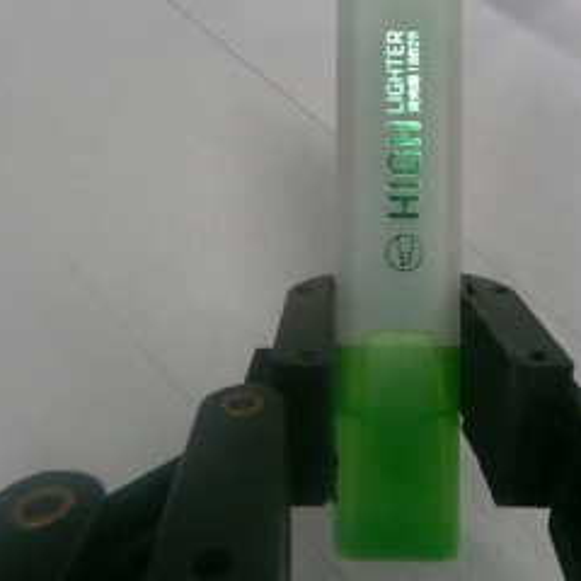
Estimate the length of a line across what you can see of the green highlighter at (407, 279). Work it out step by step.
Actual size ≈ 2.0 cm
Endpoints: (336, 279), (457, 279)
Size in pixels = 457 - 336 = 121 px
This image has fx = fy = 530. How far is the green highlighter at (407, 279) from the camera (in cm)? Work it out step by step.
Depth = focal length * actual size / size in pixels = 530 * 2.0 / 121 = 8.8 cm
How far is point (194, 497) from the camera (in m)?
0.053
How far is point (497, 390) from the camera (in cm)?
7.5
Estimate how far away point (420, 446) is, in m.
0.082
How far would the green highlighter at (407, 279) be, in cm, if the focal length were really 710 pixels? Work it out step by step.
Depth = focal length * actual size / size in pixels = 710 * 2.0 / 121 = 11.7 cm
